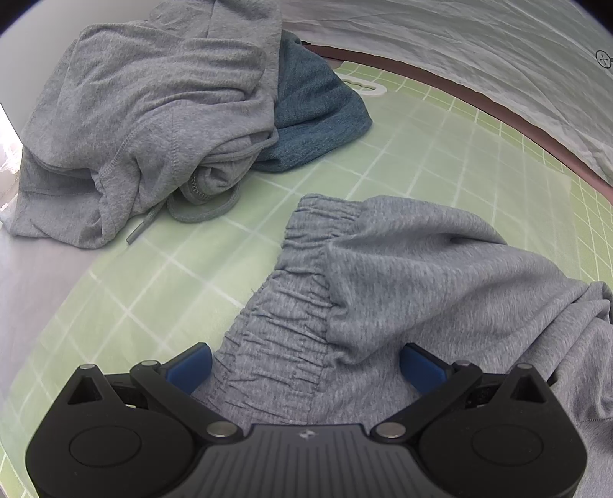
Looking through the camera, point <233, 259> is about 179 millimetres away.
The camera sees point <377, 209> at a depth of 150 millimetres.
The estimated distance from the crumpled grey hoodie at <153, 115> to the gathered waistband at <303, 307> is 168 millimetres.
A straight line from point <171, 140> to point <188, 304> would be 107 millimetres long.
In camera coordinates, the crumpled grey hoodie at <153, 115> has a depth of 157 millimetres.
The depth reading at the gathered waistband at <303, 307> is 141 millimetres.
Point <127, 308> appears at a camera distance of 161 millimetres.
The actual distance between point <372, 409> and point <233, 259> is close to 121 millimetres.
